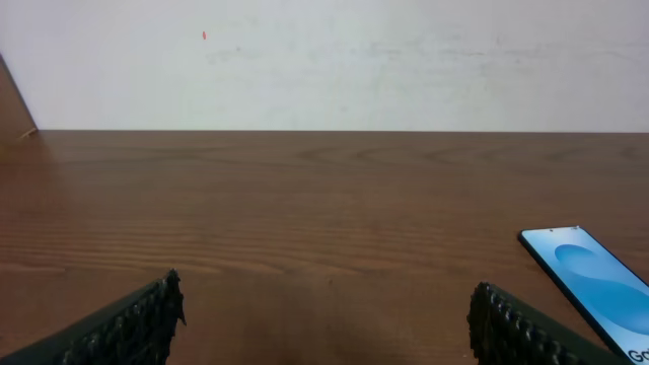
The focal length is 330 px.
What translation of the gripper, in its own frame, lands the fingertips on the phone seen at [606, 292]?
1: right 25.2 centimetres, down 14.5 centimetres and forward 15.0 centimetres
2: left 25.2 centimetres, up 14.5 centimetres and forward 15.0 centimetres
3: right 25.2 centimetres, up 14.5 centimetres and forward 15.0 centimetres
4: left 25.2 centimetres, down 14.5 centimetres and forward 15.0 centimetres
1
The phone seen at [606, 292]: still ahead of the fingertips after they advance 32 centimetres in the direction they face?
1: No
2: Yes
1
